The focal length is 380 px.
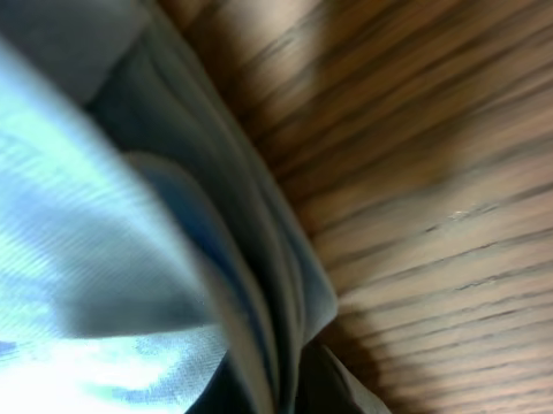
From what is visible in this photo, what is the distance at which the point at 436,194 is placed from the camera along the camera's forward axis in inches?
2.73

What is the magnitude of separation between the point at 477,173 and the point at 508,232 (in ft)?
0.05

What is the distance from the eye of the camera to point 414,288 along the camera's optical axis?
0.273 ft

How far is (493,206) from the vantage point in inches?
2.72

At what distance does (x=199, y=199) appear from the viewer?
0.07m

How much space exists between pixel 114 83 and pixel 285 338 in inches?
2.40

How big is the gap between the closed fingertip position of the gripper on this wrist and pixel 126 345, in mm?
38

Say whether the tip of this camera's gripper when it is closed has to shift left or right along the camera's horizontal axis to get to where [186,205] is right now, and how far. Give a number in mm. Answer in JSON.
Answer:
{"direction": "left", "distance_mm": 17}

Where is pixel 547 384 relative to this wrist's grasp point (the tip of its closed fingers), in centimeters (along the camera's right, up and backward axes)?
(7.0, -1.1, -0.1)

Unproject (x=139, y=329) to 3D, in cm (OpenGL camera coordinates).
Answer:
(-3.4, -3.0, -9.2)

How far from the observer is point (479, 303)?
0.08m

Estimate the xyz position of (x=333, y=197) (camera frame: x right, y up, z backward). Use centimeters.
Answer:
(1.1, 0.2, -7.3)

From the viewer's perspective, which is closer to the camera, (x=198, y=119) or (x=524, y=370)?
(x=198, y=119)

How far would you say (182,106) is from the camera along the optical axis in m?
0.07

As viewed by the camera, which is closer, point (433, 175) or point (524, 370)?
point (433, 175)

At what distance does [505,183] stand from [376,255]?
0.03 m

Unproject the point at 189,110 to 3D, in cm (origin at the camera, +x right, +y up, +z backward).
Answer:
(-1.5, 1.7, -6.5)

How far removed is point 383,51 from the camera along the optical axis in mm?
57

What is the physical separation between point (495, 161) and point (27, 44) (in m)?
0.08

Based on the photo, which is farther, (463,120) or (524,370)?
(524,370)

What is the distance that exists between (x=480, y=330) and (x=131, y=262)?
3.24 inches

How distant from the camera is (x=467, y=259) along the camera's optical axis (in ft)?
0.25

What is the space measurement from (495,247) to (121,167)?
0.07 m

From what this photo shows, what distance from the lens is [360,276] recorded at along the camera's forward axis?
3.28 inches
